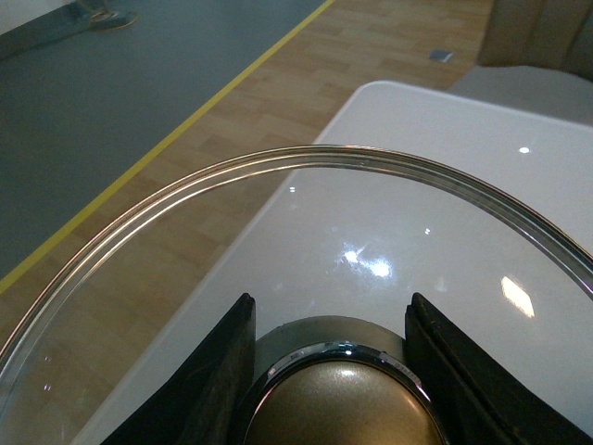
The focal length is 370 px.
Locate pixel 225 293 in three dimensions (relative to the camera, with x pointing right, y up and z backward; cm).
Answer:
(-7.7, -7.2, -40.5)

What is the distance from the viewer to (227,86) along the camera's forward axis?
6.522 ft

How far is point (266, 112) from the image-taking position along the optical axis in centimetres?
184.7

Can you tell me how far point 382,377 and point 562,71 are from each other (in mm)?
1400

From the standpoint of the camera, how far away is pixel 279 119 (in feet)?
5.926

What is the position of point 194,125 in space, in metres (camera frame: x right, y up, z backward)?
(-0.501, 0.502, -1.815)

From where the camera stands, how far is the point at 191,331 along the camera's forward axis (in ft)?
1.255

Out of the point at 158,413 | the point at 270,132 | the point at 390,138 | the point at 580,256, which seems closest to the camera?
the point at 158,413

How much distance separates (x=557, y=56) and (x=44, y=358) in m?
1.420

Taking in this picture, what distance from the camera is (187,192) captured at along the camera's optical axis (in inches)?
6.36

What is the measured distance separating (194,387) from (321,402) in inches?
0.98

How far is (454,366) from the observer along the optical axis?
0.072 m

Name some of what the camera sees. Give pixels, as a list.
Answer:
- glass pot lid (278, 176)

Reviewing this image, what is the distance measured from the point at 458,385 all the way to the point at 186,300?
37.5cm

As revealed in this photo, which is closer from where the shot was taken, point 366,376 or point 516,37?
point 366,376

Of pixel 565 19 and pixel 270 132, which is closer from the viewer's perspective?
pixel 565 19

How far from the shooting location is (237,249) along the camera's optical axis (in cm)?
43.9

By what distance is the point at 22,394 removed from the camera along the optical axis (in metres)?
0.135
